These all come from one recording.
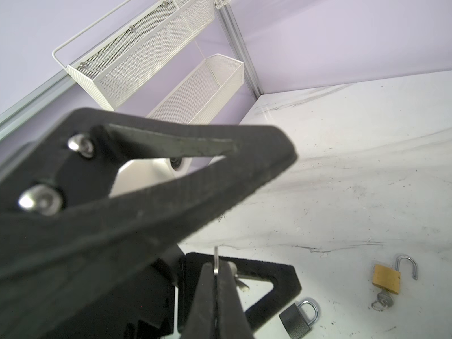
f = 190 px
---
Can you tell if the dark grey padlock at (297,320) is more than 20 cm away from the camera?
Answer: Yep.
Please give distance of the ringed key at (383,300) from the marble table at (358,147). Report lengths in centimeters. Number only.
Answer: 25.4
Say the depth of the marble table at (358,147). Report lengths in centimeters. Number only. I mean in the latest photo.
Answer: 39.8
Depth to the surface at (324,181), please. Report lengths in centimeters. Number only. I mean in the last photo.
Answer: 38.6
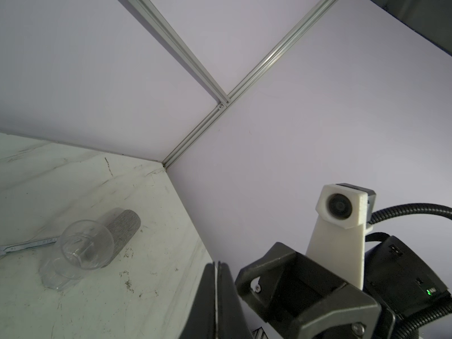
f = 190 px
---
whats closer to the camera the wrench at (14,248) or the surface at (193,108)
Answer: wrench at (14,248)
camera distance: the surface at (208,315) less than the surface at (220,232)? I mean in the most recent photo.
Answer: Yep.
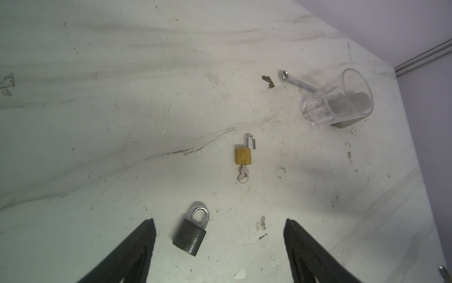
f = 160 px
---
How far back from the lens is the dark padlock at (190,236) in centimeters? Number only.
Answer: 19.3
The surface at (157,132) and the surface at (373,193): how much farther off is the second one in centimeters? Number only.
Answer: 15.4
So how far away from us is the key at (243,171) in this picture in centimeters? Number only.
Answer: 24.8
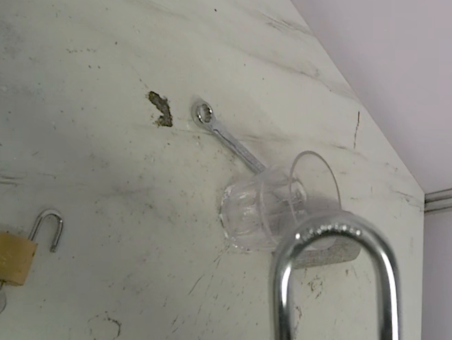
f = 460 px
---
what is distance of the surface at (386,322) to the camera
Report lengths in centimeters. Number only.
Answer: 9.5
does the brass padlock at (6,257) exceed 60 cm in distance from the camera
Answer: Nope.
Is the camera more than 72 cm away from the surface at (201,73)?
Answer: Nope.
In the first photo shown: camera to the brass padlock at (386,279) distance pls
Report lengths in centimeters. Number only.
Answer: 25.2
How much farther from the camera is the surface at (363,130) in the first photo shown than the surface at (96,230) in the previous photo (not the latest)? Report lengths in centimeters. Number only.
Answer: 24.7
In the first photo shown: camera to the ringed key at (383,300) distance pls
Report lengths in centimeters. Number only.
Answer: 24.8
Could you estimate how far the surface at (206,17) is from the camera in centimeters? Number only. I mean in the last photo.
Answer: 48.7
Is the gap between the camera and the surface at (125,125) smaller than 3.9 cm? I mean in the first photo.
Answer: Nope.
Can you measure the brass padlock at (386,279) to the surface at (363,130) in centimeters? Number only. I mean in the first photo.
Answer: 27.6
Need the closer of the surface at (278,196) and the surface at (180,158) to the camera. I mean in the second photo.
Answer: surface at (278,196)
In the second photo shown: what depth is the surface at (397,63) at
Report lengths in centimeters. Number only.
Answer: 60.8
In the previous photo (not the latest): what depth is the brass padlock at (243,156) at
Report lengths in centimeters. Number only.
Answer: 24.8
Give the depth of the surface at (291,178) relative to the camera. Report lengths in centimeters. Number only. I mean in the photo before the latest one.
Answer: 28.7
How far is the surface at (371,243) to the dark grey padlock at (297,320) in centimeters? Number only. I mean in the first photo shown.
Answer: 14.7
